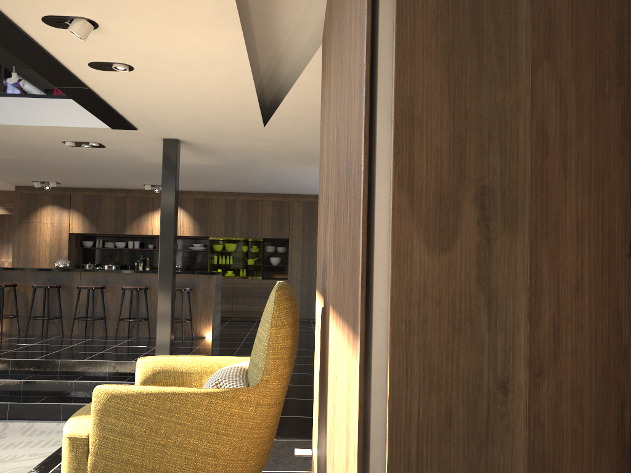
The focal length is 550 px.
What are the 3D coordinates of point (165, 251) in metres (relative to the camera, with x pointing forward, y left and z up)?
(6.64, 1.82, -0.09)

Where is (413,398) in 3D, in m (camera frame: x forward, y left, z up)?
(1.17, -0.21, -0.33)

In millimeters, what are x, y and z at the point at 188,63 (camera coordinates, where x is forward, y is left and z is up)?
(4153, 967, 1375)

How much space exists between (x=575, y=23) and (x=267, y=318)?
1600 millimetres

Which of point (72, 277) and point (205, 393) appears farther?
point (72, 277)

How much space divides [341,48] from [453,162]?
0.91 metres

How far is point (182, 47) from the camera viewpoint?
12.7 ft

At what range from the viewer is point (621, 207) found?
1199mm

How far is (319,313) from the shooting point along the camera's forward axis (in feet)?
9.91

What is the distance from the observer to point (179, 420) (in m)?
2.17

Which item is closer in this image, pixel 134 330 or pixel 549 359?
pixel 549 359

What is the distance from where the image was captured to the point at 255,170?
882 cm

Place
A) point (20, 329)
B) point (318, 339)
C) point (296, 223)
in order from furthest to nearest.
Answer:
point (296, 223)
point (20, 329)
point (318, 339)

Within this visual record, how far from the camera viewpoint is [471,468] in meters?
1.16

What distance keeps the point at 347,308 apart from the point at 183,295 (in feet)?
24.7

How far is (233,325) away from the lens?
10.4 metres

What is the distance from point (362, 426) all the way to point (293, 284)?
10.4 metres

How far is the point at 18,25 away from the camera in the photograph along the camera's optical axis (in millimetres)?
3556

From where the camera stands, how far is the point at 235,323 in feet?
35.3

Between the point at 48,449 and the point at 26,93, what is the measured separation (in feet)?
76.5

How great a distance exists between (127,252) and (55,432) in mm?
7194

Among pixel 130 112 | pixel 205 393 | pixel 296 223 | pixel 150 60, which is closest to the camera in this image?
pixel 205 393
